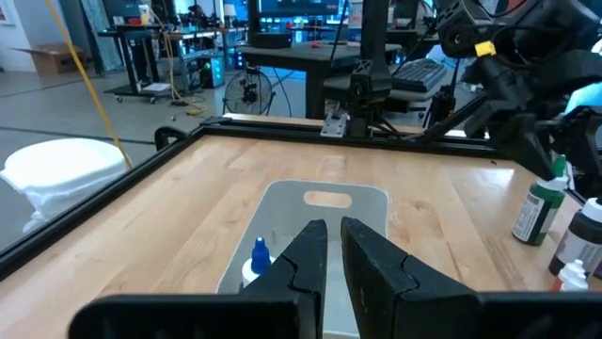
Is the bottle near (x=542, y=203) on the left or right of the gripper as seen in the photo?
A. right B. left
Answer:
A
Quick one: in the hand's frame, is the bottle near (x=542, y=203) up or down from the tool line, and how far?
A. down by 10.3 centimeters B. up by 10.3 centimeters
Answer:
A
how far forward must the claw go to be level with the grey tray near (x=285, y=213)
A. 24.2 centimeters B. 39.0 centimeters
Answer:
A
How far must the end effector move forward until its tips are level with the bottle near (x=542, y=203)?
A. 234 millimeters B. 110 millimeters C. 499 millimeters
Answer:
A
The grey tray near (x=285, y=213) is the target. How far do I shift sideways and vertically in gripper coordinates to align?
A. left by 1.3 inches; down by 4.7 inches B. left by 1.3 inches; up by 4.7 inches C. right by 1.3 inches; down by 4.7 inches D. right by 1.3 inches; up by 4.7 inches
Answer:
A
